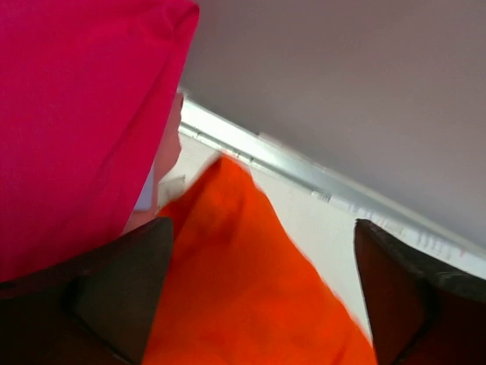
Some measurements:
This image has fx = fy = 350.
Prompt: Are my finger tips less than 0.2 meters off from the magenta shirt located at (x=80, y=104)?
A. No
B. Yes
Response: B.

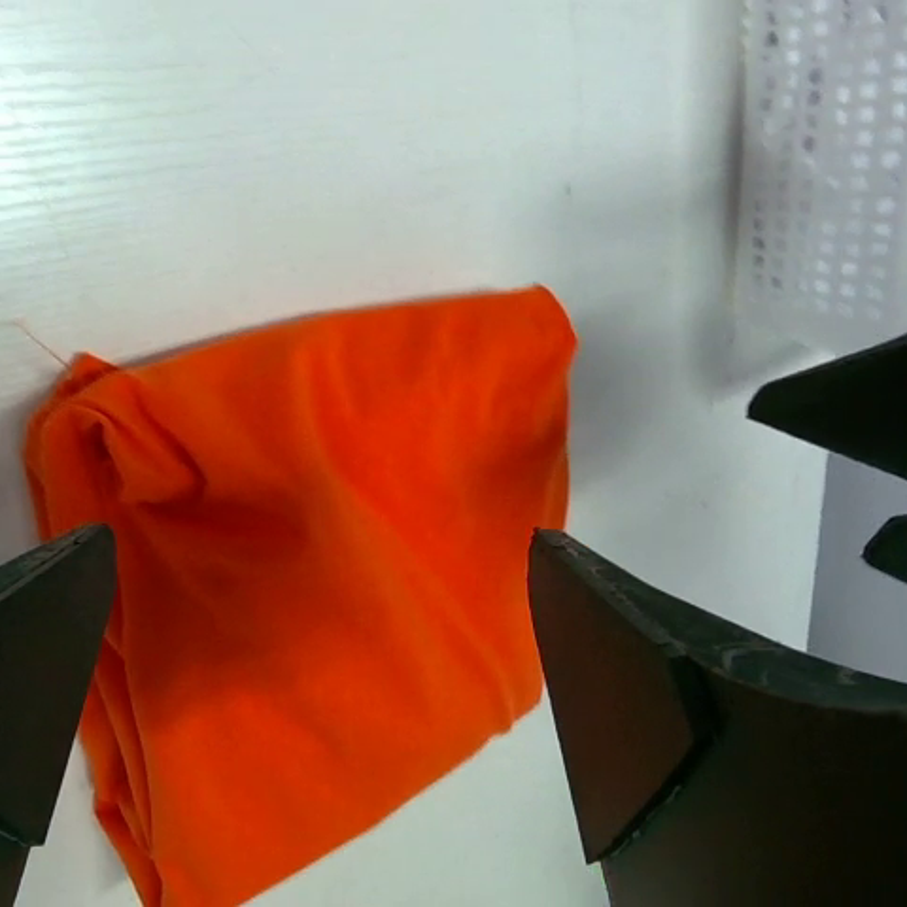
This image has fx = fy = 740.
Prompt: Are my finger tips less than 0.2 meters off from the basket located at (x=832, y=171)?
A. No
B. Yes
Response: A.

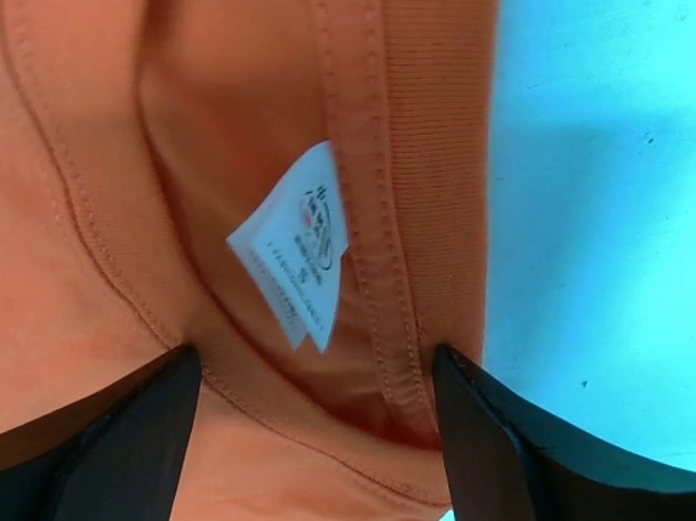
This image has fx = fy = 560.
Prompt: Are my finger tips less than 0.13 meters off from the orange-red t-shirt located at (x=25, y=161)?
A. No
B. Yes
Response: B.

